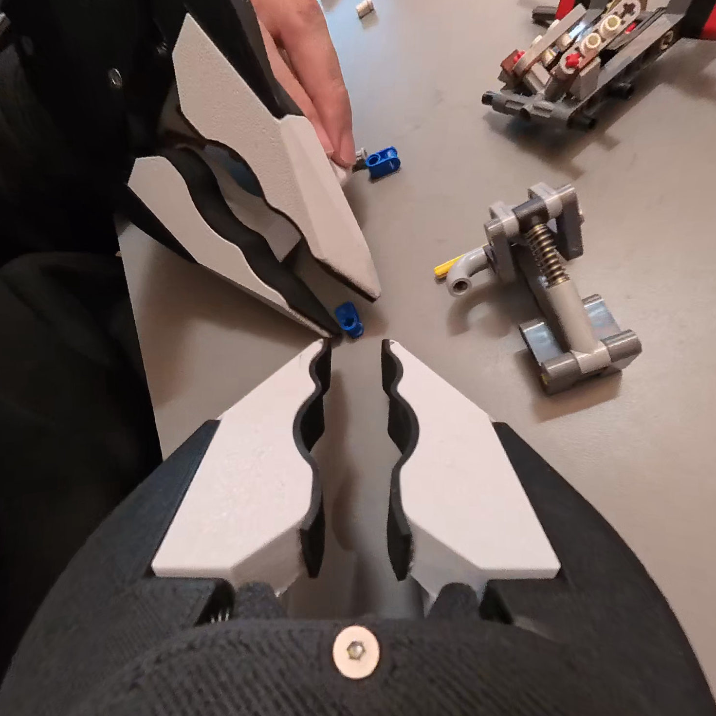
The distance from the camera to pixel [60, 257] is 26.2 cm.
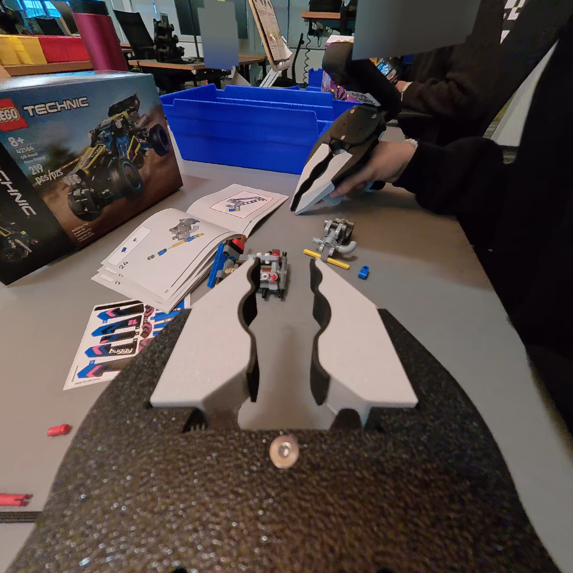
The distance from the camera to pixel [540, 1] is 80.8 cm.
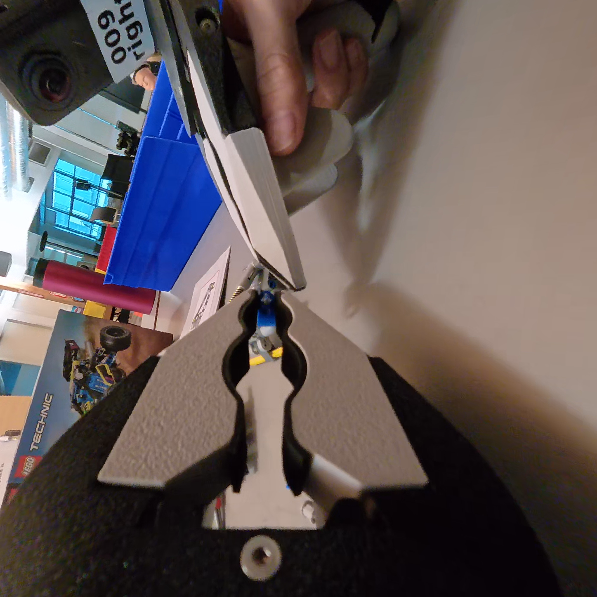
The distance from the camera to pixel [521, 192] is 11.6 cm.
